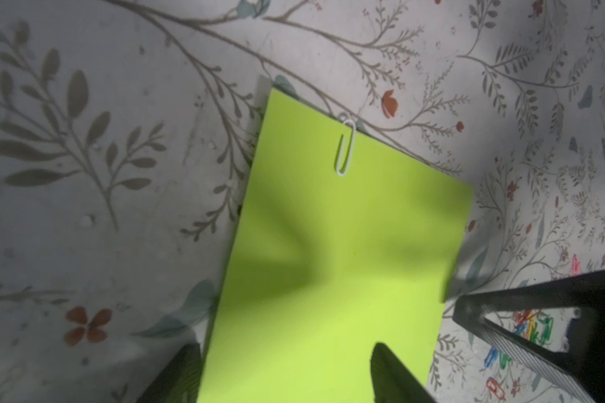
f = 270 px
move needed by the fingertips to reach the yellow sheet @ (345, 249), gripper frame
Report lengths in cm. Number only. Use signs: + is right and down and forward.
2.9, -1.4, 4.1
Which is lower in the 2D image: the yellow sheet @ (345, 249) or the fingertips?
the fingertips
